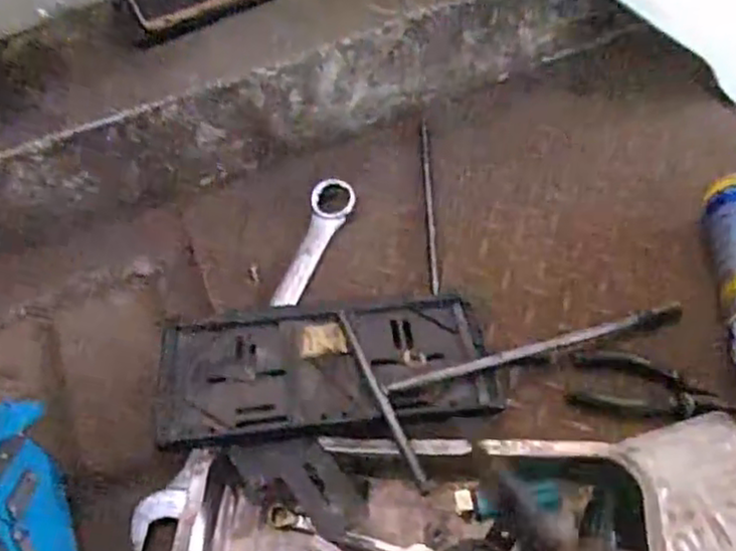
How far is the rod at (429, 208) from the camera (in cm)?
74.9
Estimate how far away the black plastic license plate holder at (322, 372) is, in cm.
61.8
